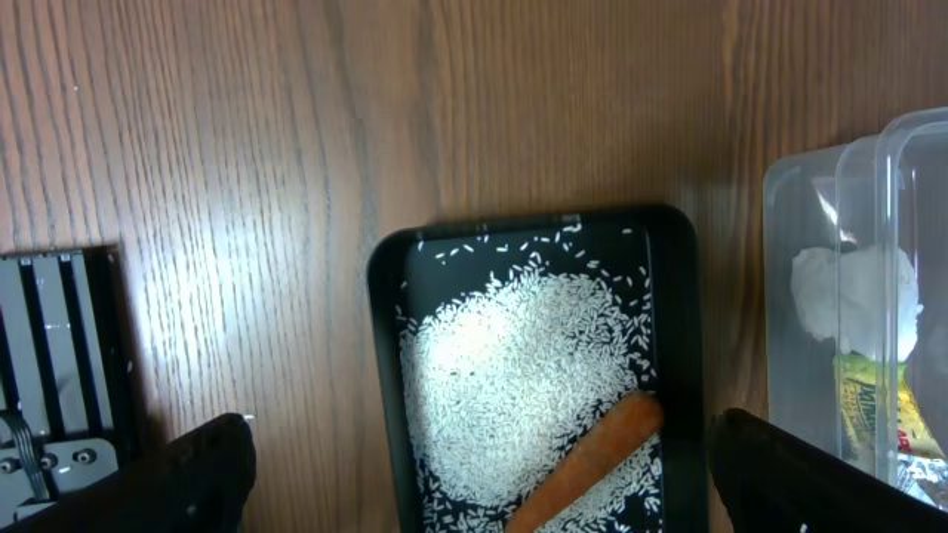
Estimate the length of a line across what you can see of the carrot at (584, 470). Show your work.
Real size ≈ 2.3 cm
Opposite edges: (568, 453), (594, 481)
Size in the image = √((594 - 568)² + (481 - 453)²) = 38 px
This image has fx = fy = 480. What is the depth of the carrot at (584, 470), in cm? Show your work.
Distance from the camera = focal length · real size / size in the image = 480 · 2.3 / 38 = 29.1 cm
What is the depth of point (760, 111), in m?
0.312
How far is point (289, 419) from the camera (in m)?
0.302
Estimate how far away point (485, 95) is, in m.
0.292
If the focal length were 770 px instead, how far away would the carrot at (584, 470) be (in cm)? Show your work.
Distance from the camera = focal length · real size / size in the image = 770 · 2.3 / 38 = 46.6 cm
